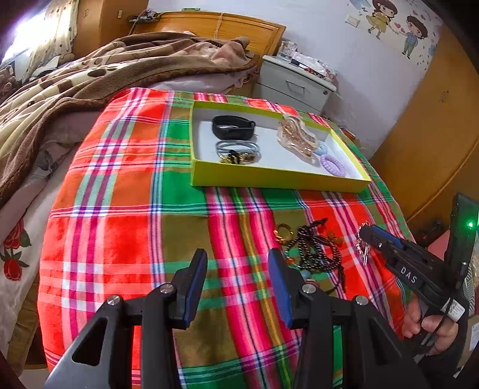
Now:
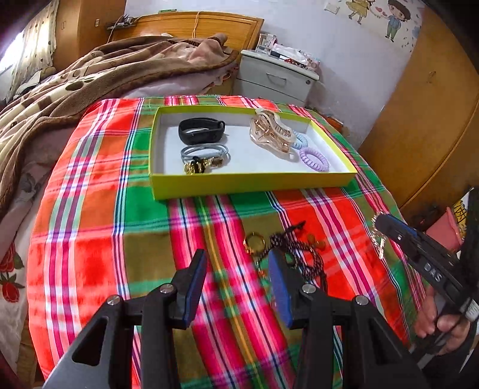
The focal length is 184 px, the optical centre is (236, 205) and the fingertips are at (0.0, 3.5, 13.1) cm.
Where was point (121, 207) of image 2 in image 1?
[158, 189]
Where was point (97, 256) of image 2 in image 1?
[130, 234]
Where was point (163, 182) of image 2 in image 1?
[205, 168]
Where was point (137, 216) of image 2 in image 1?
[175, 198]
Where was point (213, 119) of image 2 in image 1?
[244, 118]
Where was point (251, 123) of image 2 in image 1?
[279, 127]
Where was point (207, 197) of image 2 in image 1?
[241, 188]
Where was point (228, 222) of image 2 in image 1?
[261, 212]
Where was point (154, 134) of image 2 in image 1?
[192, 125]
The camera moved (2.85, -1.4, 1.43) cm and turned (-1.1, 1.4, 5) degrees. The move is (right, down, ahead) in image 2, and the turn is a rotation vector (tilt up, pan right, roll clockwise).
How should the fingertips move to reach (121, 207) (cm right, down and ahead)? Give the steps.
In image 1: (158, 189)
Lens distortion: too large to triangulate
Estimated depth ≈ 15.4 cm
Right of the camera ≈ -11.1 cm
Down from the camera ≈ 0.1 cm
From the fingertips = (right, down, depth) - fingertips = (-11.1, 0.1, 15.4) - (0.0, 3.5, 13.1) = (-11.1, -3.4, 2.3) cm
Would the fingertips close on that exact spot? no
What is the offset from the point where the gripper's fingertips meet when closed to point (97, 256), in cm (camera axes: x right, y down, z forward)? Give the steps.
In image 1: (130, 234)
Lens distortion: too large to triangulate
Estimated depth ≈ 11.9 cm
Right of the camera ≈ -11.9 cm
Down from the camera ≈ 4.3 cm
From the fingertips = (right, down, depth) - fingertips = (-11.9, 4.3, 11.9) - (0.0, 3.5, 13.1) = (-11.9, 0.8, -1.2) cm
Would the fingertips close on that exact spot? no
